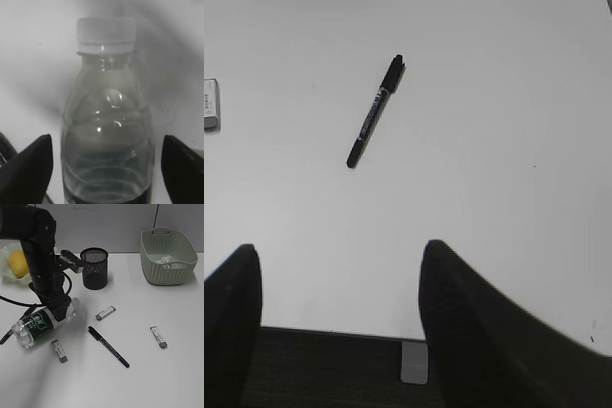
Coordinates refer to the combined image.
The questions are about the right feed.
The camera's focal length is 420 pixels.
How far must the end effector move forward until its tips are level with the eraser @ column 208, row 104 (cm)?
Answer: approximately 29.0 cm
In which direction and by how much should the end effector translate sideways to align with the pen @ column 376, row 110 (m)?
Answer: right by 0.037 m
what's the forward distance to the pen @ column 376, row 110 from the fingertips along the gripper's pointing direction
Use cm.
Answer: approximately 28.3 cm
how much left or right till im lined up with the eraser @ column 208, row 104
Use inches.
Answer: left by 4.7 in
